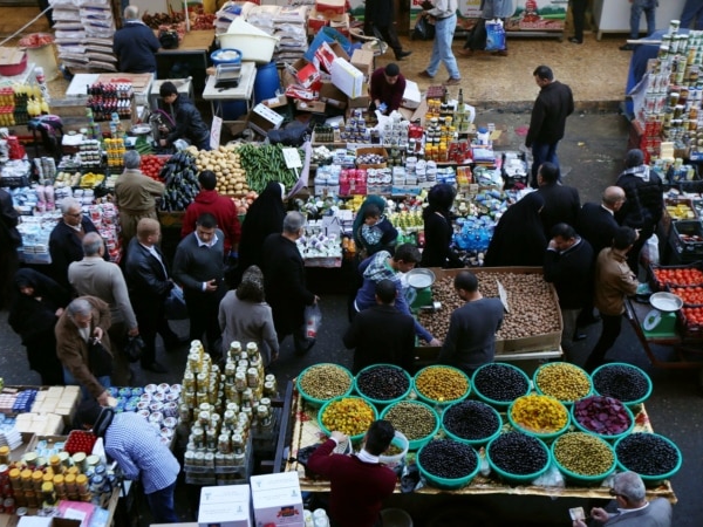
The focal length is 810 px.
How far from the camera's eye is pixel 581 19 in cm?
1480

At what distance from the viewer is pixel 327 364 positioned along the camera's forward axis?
6990 millimetres

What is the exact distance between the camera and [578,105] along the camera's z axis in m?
13.3

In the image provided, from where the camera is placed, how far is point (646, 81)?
1169 cm

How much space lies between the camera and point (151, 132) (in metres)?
11.1

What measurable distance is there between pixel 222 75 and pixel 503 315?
6383mm

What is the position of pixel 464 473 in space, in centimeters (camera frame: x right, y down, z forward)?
(83, 155, 603)

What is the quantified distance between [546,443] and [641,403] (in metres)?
0.93

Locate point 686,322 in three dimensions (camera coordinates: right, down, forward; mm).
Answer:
(3057, 541, 7549)

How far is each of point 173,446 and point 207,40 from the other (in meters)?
8.36

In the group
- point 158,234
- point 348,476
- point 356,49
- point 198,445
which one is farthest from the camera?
point 356,49

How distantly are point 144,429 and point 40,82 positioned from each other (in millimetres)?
7559

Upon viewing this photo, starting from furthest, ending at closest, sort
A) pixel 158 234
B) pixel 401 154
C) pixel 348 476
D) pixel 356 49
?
pixel 356 49, pixel 401 154, pixel 158 234, pixel 348 476

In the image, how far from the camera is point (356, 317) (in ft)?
22.1

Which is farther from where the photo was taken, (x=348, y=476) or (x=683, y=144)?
(x=683, y=144)

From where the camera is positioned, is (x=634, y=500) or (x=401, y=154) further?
(x=401, y=154)

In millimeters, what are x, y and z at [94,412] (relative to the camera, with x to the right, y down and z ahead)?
(-1981, 1151, 6164)

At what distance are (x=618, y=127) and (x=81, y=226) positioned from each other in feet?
28.3

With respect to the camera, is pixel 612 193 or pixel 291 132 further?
pixel 291 132

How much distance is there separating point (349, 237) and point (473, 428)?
3466 millimetres

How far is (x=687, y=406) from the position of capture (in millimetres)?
7856

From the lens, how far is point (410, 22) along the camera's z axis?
50.0ft

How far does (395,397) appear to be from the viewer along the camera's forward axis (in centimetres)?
668
